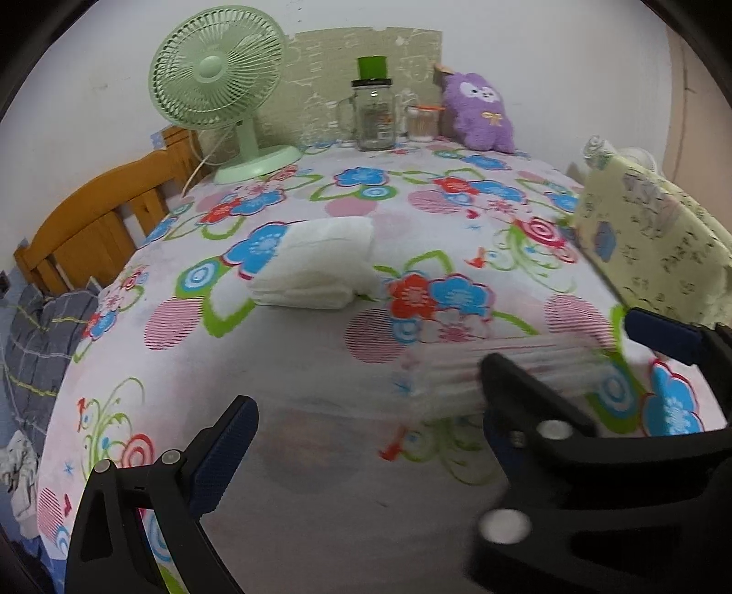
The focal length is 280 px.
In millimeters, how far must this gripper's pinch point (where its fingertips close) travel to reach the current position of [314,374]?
31

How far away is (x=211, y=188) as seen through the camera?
401 mm

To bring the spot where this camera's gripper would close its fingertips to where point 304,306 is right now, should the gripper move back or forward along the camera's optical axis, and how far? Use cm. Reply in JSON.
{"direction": "forward", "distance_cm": 3.8}

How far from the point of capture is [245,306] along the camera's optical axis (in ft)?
0.59

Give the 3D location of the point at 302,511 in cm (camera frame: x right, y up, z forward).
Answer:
(-2.7, -7.9, 9.4)

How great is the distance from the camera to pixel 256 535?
0.09 m

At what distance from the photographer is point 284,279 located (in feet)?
0.53

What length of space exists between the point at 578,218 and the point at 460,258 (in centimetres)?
13.4

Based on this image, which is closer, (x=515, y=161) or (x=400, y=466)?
(x=400, y=466)

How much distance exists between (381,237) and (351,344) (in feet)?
0.36

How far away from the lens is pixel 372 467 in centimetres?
10.7

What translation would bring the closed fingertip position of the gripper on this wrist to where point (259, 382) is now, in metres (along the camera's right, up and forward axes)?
(-0.058, 0.001, 0.009)

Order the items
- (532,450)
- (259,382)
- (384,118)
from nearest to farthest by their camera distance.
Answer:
(532,450)
(259,382)
(384,118)

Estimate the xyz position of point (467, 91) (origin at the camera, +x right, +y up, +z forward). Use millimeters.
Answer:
(200, 465, 407)

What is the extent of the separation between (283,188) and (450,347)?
1.036 feet

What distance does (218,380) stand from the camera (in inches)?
5.55

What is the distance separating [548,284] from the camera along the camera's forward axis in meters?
0.18

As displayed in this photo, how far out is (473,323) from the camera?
6.17 inches

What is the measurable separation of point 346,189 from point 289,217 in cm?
8.5

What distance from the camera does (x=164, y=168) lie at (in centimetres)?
44.3

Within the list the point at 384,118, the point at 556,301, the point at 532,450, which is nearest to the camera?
the point at 532,450

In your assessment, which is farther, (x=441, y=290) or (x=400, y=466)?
(x=441, y=290)

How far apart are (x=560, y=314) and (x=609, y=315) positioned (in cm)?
5.0

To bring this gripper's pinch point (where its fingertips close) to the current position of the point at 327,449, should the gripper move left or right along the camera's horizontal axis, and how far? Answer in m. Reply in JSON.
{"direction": "left", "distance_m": 0.018}

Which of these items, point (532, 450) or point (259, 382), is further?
point (259, 382)

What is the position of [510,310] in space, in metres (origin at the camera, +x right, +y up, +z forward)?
(0.089, 0.005, 0.161)

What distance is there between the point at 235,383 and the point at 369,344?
0.08 meters
